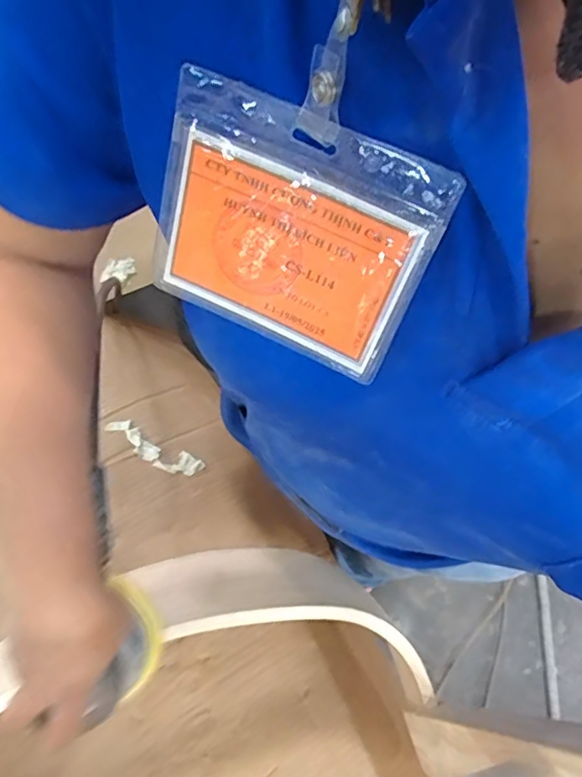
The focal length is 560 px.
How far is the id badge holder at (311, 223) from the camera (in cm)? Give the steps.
Endpoints: (175, 110), (443, 236)
Actual size ≈ 10.8 cm
Size in the image = sqrt((443 - 175)^2 + (236 - 110)^2) = 296 px
Distance from the camera = focal length * actual size / size in the image = 560 * 10.8 / 296 = 20.4 cm
